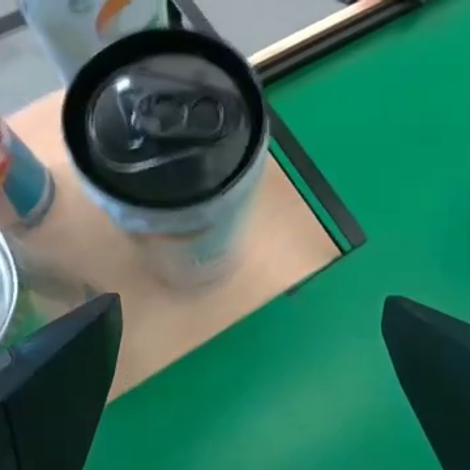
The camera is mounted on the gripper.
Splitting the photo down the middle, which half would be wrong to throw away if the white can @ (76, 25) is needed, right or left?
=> left
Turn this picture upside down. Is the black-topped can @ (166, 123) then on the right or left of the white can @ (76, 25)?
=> left
